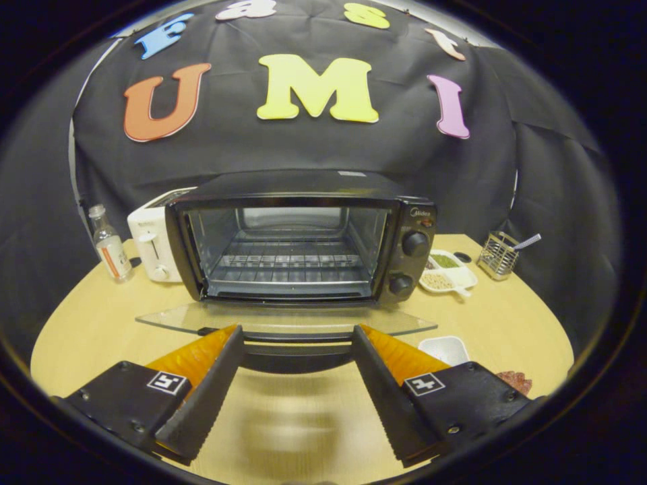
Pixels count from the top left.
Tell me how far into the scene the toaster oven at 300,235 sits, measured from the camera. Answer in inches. Approximately 18.0 inches.
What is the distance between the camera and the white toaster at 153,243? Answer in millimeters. Approximately 285 millimeters.
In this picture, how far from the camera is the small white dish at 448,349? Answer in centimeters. Approximately 21.7 centimeters.
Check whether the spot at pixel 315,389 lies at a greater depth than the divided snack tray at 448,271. No.
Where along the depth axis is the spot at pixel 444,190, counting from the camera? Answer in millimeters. Approximately 667 millimeters.
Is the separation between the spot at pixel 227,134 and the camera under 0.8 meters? Yes.
